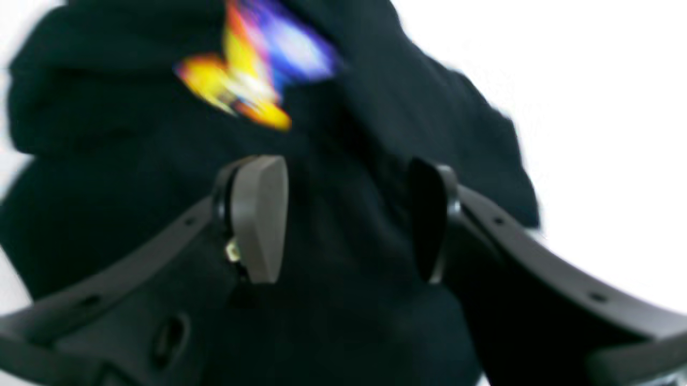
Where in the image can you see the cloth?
(344,299)

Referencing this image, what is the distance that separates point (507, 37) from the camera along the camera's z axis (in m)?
0.29

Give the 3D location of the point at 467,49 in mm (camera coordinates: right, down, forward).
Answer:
(119, -139, 283)

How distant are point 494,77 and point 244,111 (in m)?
0.23

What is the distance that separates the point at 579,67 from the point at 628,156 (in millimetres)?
96

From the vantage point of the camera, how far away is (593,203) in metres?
0.26

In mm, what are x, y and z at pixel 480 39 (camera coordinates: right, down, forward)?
(133, -151, 286)

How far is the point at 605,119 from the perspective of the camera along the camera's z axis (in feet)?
0.90

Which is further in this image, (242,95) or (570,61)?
(570,61)

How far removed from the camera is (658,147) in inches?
10.73

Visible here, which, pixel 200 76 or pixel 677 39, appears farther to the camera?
pixel 677 39

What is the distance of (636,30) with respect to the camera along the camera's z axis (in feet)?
0.99

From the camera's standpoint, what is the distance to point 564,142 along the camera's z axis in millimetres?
270

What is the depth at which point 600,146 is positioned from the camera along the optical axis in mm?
270

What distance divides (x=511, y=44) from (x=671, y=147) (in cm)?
17.9

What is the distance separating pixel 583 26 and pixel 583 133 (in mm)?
120

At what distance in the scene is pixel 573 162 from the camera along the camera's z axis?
0.875ft

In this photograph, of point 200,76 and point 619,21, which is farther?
point 619,21
